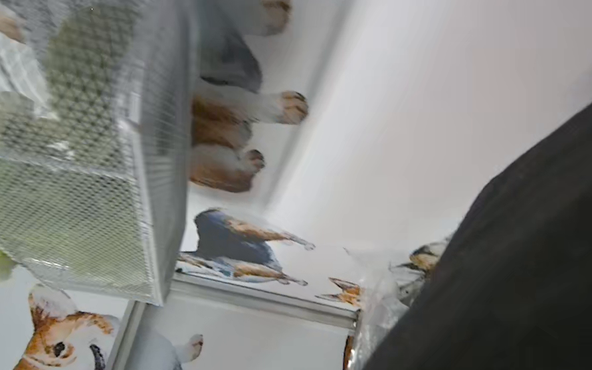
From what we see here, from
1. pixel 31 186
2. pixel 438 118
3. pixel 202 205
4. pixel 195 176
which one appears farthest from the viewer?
pixel 202 205

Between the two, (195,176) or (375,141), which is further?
(195,176)

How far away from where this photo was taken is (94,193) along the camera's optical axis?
286 millimetres

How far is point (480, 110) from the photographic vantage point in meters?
0.333

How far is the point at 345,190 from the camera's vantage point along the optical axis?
0.502 m

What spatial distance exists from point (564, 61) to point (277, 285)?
72.1 centimetres

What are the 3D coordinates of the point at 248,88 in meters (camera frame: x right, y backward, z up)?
(-0.035, -0.386, 0.074)

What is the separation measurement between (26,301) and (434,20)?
2.872 ft

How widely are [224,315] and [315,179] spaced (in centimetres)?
53.5

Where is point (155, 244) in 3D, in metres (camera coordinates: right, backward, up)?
(-0.094, -0.344, -0.040)

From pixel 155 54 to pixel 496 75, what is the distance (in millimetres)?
219

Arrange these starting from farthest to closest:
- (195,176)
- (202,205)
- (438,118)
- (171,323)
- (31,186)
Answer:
(171,323) > (202,205) > (195,176) > (438,118) > (31,186)

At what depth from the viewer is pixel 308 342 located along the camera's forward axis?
95.0 centimetres

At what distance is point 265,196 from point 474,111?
11.61 inches

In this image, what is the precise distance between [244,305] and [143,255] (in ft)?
1.955

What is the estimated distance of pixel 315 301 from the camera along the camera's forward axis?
37.26 inches

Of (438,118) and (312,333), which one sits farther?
(312,333)

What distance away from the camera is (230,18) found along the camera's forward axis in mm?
324

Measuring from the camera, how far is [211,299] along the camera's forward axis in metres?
0.939

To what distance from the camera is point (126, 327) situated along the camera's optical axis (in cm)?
88.7

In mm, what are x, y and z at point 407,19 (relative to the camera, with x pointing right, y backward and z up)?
(73, -280, 99)

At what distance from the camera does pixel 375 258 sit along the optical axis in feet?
2.191

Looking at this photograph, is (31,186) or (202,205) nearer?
(31,186)
